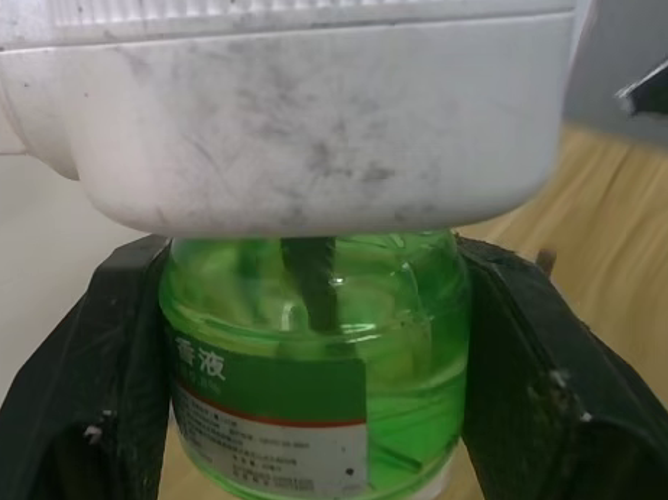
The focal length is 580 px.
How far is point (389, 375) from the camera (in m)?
0.07
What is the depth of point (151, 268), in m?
0.08
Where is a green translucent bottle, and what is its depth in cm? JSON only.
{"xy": [318, 350], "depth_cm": 6.3}
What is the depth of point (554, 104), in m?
0.06
